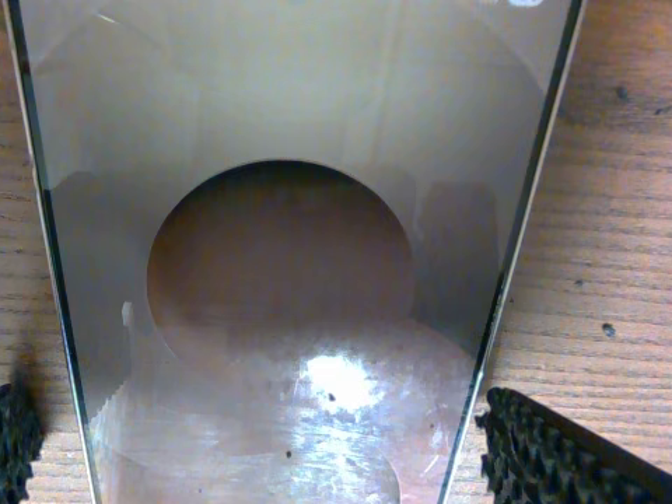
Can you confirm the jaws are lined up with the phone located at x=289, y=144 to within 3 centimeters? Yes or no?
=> no
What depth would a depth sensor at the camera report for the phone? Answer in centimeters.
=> approximately 7.5 centimeters
